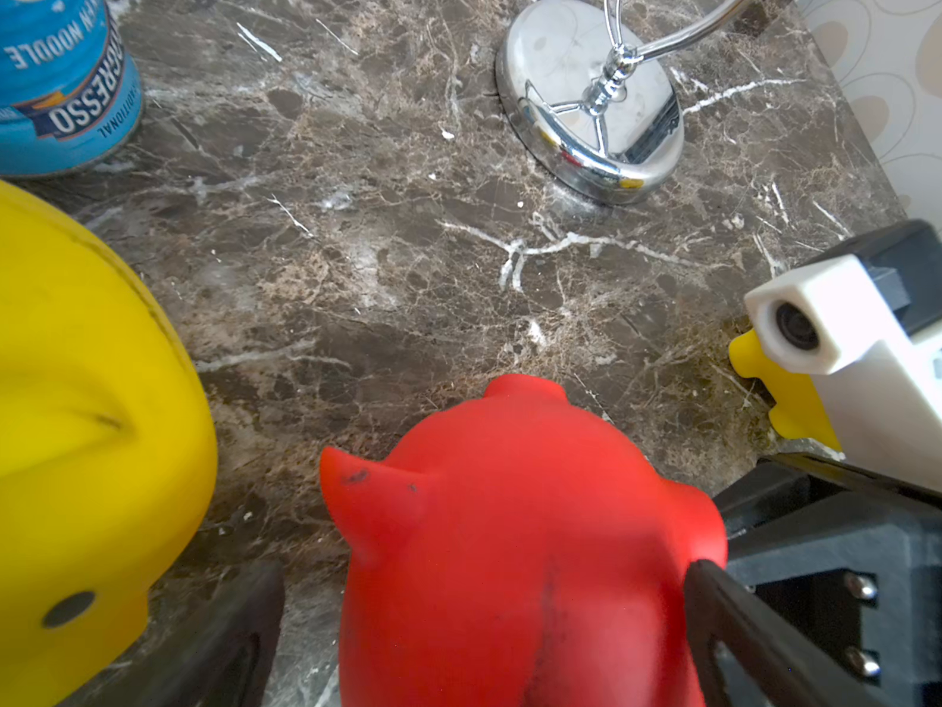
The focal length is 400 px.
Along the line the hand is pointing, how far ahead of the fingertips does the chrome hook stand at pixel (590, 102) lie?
Approximately 240 millimeters.
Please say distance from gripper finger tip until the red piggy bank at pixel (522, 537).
About 17 millimeters.
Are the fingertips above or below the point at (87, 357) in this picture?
The fingertips appear below the point at (87, 357) in the picture.
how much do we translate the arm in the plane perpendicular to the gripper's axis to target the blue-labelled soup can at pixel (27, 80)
You'd go 145 millimeters to the left and 104 millimeters up.
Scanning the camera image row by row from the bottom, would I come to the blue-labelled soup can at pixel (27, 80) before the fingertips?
No.
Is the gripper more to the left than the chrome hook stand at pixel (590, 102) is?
Yes
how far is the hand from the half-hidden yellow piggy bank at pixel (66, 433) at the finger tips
The half-hidden yellow piggy bank at pixel (66, 433) is 82 millimeters away.
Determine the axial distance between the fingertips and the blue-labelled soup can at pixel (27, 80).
Something like 90 millimeters.
